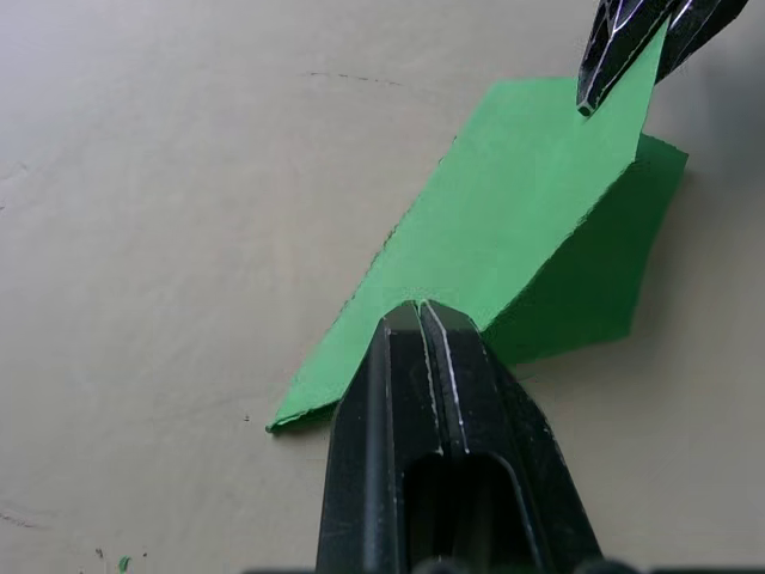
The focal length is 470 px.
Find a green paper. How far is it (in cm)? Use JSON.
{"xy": [540, 257], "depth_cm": 11.2}
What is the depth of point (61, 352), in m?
0.112
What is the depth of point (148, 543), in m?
0.094
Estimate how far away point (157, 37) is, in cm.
17.2
